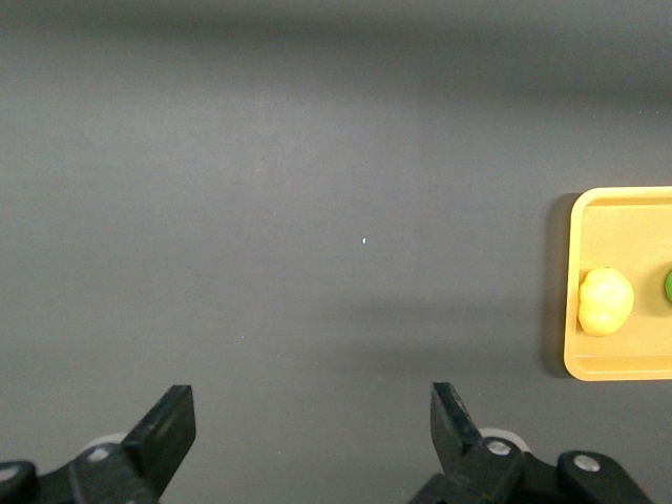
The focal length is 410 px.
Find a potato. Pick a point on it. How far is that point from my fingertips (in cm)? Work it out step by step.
Where the fingertips would meet: pixel (313, 410), depth: about 16.4 cm
Potato: pixel (605, 300), depth: about 52.0 cm
Forward = object depth - fingertip depth = 52.0 - 16.4 = 35.6 cm
Right of the fingertips: about 35.3 cm
Down from the fingertips: about -0.5 cm
Distance = sqrt(forward^2 + right^2 + down^2) = sqrt(35.6^2 + 35.3^2 + (-0.5)^2) = 50.1 cm
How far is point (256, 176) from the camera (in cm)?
54.9
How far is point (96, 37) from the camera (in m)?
0.53
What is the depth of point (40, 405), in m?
0.59
